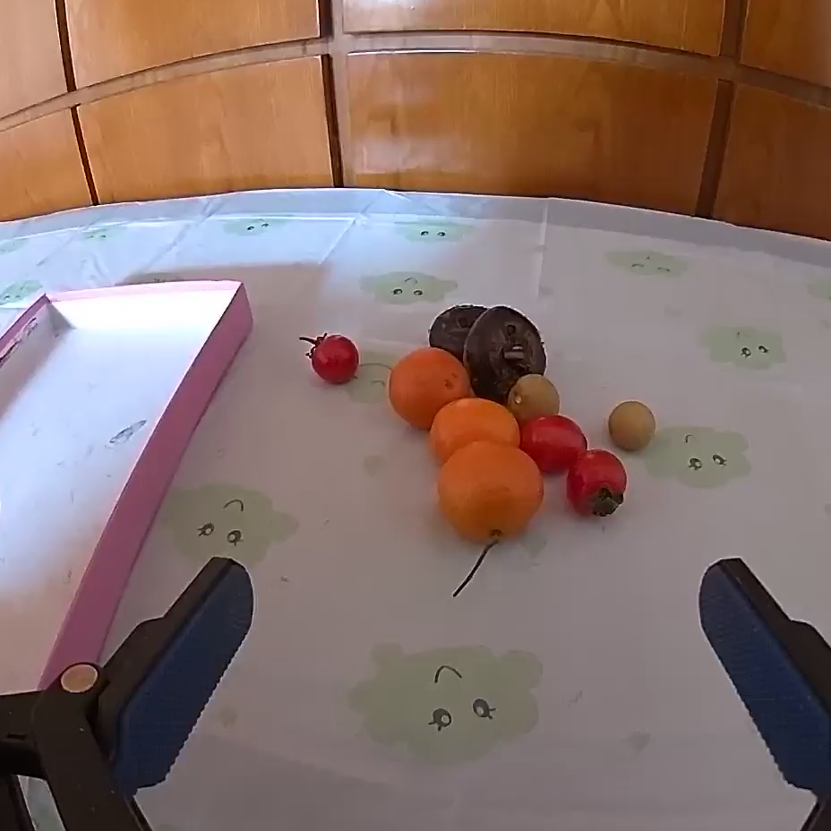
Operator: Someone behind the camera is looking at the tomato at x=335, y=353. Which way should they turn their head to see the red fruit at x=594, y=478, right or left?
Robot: right
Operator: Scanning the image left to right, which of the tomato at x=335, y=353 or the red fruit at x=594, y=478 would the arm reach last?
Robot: the red fruit
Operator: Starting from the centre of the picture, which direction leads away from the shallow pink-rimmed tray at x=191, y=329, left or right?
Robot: right
